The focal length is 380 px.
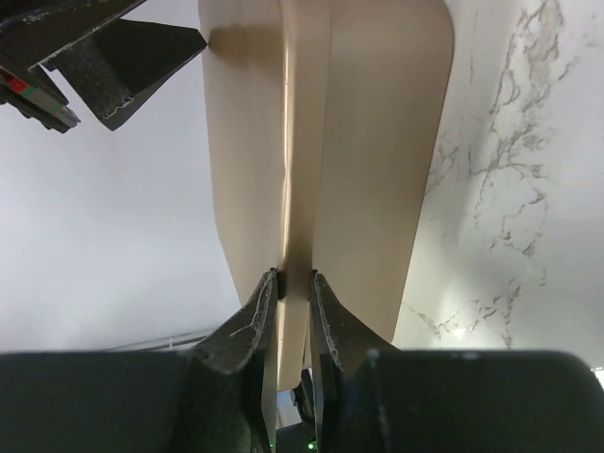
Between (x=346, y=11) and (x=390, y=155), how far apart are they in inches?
2.02

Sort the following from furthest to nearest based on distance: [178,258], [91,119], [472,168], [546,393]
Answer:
[178,258], [91,119], [472,168], [546,393]

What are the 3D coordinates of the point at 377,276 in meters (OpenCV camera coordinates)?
(0.035, 0.023, 0.175)

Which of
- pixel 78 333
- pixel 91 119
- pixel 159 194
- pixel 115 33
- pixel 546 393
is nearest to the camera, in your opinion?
pixel 546 393

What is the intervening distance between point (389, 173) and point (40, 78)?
0.154m

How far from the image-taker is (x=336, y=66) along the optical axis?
0.379 feet

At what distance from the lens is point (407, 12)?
120mm

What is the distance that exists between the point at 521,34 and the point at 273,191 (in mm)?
87

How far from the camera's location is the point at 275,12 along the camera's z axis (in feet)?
0.345

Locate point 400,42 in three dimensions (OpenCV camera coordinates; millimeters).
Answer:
(31, -59, 120)

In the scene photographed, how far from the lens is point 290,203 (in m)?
0.124

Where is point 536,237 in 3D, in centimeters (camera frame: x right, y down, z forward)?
(6.8, 0.3, 10.9)

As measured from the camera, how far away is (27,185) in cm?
43.6

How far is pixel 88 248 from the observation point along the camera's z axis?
0.522 meters

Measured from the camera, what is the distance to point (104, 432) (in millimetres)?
29

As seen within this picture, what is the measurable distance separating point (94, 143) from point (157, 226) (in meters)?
0.146

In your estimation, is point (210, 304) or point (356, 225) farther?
point (210, 304)

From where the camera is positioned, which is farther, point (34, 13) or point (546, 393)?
point (34, 13)

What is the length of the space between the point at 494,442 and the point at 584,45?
0.099 m

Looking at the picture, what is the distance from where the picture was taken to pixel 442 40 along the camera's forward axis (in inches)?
4.91

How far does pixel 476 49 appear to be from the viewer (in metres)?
0.120

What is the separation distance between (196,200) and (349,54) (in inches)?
17.26
